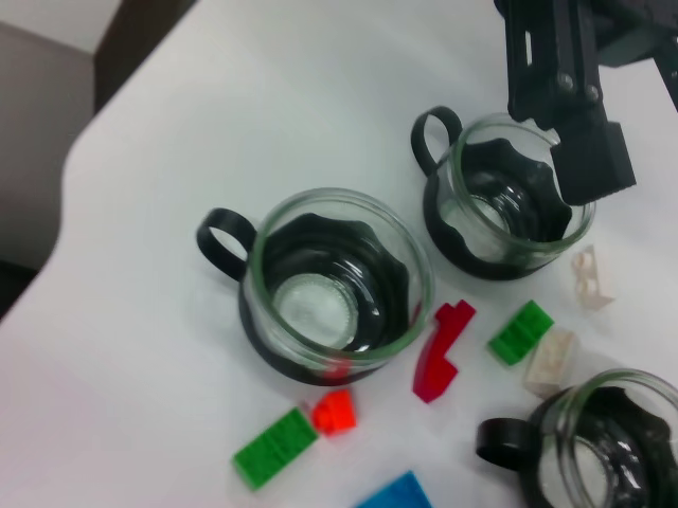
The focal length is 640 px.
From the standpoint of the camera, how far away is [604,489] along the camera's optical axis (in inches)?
11.70

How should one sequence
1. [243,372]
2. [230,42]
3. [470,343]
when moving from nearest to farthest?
[243,372] → [470,343] → [230,42]

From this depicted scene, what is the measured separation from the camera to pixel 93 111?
0.628 meters

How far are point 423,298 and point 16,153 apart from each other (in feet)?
1.964

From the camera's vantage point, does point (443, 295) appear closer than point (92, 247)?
No

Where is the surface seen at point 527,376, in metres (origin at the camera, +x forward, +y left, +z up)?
(0.313, -0.088, -0.058)

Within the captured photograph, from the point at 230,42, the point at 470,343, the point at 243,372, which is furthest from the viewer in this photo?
the point at 230,42

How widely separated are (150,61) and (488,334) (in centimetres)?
21.9

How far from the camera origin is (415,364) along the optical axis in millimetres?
297

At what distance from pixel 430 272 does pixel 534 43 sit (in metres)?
0.095

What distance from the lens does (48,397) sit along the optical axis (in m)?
0.245

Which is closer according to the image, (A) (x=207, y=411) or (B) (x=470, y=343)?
(A) (x=207, y=411)

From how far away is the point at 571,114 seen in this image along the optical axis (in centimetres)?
23.2

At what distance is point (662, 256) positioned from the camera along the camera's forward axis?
0.375m

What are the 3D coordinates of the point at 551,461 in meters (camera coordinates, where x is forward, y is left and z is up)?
(0.257, -0.082, -0.082)

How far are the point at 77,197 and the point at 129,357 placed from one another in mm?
78

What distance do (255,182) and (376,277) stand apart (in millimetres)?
78

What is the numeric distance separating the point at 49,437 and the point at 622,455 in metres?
0.244

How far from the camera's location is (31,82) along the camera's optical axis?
0.604 m

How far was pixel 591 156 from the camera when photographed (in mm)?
227

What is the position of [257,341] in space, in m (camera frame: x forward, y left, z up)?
(0.254, 0.035, -0.034)

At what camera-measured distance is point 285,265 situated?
0.286 m

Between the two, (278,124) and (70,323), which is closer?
(70,323)
